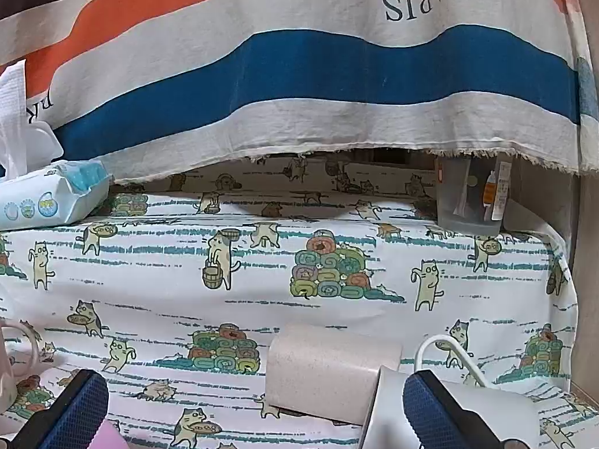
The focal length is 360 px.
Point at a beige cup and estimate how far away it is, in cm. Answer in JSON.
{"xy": [326, 376], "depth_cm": 26.3}
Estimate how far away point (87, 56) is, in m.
0.337
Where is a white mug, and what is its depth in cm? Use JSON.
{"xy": [390, 440], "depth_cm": 16.6}
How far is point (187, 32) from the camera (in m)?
0.308
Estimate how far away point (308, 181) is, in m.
0.464
